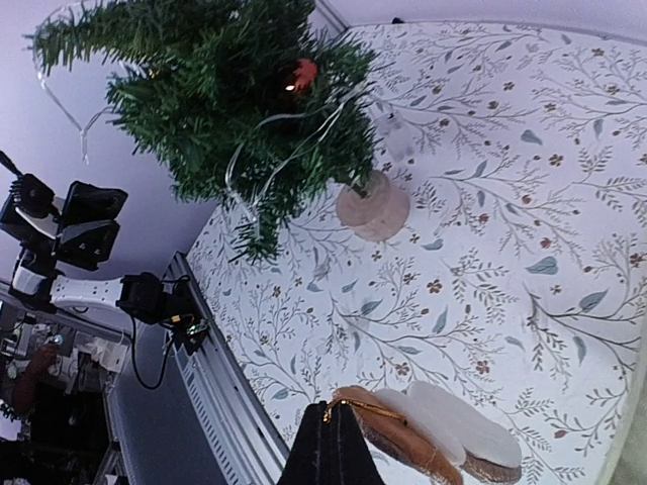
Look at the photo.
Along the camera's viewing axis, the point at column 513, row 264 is 314 millimetres out.
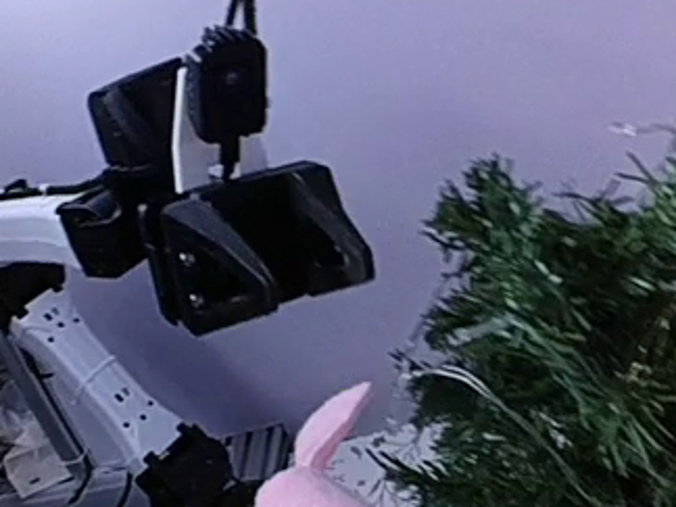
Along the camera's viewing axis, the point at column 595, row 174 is 768 millimetres out.
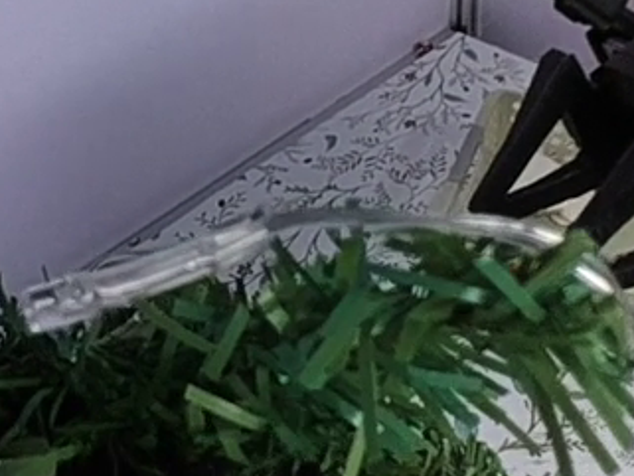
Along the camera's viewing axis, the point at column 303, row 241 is 613 millimetres out.
